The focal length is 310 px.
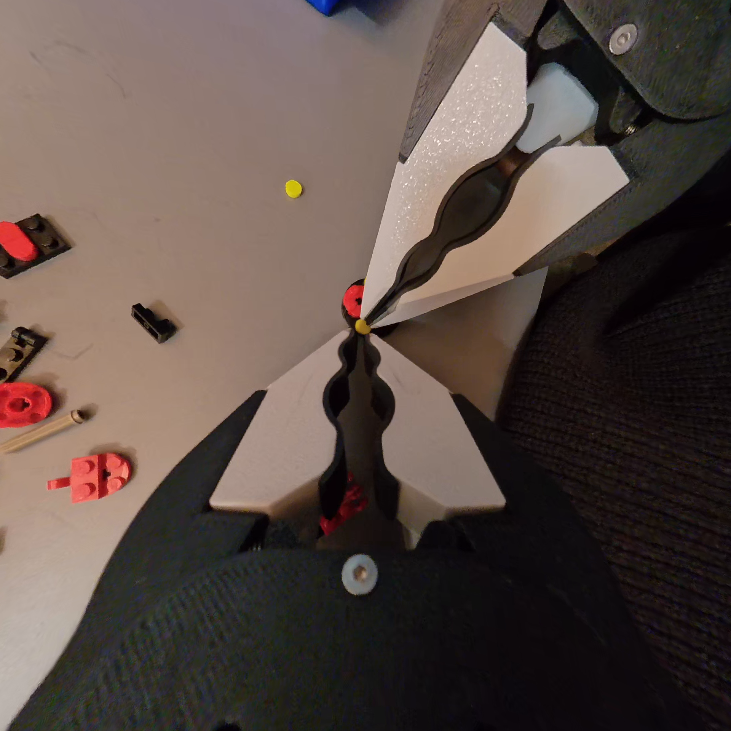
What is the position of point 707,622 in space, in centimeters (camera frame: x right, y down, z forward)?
(11.6, 8.7, 10.4)

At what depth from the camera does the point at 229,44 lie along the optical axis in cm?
15.9

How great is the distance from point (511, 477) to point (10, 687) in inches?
7.00

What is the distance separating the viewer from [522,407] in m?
0.161

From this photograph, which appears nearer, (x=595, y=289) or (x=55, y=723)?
(x=55, y=723)

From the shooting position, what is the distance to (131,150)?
0.454 ft

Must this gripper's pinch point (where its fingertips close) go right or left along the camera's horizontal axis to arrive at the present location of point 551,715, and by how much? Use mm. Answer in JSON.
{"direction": "right", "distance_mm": 23}

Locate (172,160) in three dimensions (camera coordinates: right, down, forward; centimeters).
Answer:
(-9.0, -9.5, 14.3)

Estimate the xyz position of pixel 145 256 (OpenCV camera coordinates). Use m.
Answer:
(-0.096, -0.048, 0.134)

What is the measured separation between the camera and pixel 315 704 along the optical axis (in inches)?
1.50

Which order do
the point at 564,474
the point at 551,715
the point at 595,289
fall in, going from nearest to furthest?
1. the point at 551,715
2. the point at 564,474
3. the point at 595,289

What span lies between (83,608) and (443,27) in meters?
0.226

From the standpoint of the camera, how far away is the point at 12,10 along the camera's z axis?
132 millimetres

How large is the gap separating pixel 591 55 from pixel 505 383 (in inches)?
5.33

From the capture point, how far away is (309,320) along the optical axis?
15.1 centimetres

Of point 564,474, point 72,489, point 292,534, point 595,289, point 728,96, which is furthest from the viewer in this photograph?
point 595,289

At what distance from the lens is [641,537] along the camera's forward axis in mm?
117

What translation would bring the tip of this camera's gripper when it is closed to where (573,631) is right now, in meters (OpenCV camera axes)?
(0.030, 0.053, -0.108)

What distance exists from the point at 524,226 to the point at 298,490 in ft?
0.362

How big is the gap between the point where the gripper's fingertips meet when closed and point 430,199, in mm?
66

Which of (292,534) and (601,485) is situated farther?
(601,485)

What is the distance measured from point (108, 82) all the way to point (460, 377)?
8.63 inches

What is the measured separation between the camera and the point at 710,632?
103 millimetres

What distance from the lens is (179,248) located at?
139 millimetres

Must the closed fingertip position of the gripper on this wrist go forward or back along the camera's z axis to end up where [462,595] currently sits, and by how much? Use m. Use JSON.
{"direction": "back", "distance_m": 0.105}

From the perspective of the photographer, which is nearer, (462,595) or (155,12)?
(462,595)

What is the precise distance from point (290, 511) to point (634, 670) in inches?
2.32
